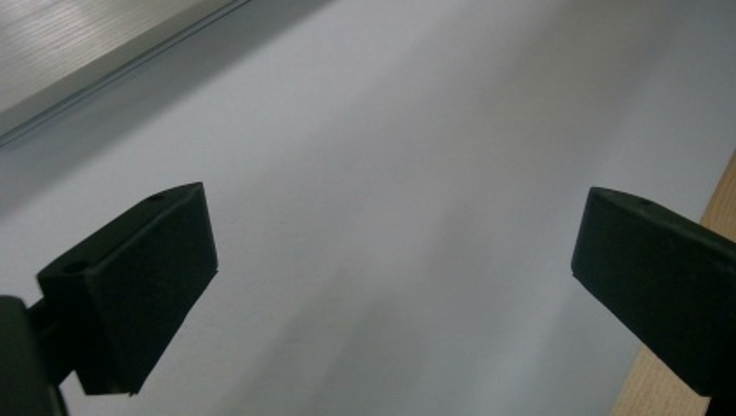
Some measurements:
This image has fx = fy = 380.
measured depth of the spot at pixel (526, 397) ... 4.8 inches
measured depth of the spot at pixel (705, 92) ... 7.7 inches
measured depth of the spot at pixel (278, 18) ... 9.0 inches
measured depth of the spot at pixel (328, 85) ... 7.8 inches
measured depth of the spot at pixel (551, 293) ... 5.5 inches
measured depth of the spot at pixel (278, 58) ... 8.3 inches
